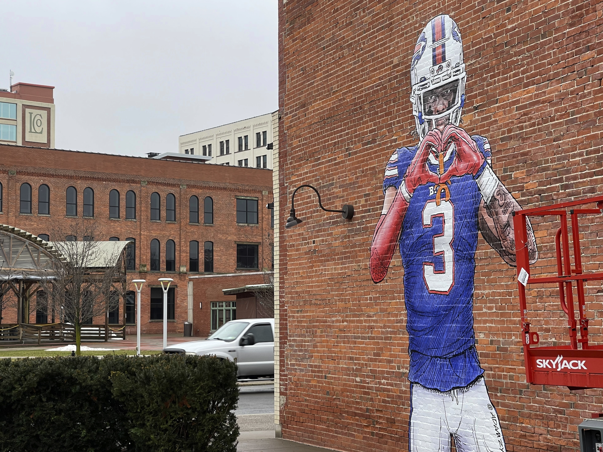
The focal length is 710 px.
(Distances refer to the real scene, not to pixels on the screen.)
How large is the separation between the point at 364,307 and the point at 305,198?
2.15 m

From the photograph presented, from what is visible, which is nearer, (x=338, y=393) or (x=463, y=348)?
(x=463, y=348)

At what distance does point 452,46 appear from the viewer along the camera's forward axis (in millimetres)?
8117

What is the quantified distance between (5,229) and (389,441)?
33830 millimetres

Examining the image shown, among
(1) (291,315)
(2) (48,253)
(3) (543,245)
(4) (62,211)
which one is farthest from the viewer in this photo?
(4) (62,211)

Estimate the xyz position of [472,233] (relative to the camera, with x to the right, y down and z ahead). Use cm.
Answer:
(183, 8, 764)

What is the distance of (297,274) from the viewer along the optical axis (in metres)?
10.8

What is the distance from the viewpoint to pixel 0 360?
8.44 meters

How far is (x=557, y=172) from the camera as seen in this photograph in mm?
6789

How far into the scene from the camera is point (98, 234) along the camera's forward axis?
5128 cm

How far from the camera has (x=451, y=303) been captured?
795 centimetres

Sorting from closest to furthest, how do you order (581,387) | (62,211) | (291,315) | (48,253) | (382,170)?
(581,387) < (382,170) < (291,315) < (48,253) < (62,211)

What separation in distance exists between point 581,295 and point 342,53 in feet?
20.5

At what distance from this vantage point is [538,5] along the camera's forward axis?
7070 millimetres

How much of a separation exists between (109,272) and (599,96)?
34673mm

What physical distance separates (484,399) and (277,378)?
14.1 feet

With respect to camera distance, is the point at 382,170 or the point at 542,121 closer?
the point at 542,121

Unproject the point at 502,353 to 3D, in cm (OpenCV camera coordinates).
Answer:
(205, 131, 728)

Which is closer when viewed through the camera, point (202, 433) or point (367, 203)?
point (202, 433)

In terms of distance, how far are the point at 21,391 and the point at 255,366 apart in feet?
39.4

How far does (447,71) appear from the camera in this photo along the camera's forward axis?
26.7ft

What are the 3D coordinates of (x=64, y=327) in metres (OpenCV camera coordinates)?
(-13.42, 5.76, 40.31)

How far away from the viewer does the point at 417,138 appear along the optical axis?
8555 millimetres
